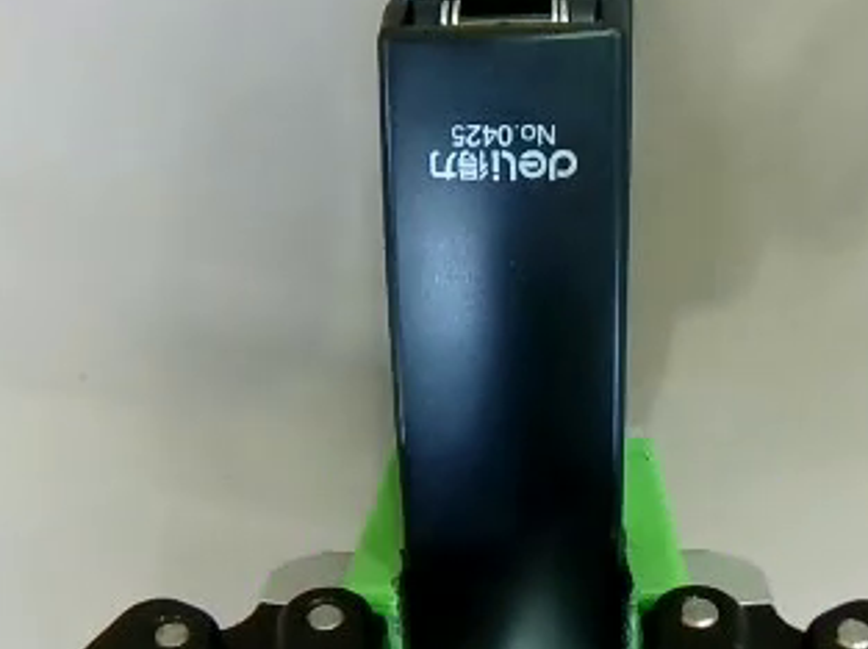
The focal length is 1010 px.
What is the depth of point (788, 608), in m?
0.190
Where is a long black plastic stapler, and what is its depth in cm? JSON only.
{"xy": [506, 281], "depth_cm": 10.3}
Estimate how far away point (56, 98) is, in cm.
15.1
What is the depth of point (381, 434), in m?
0.176
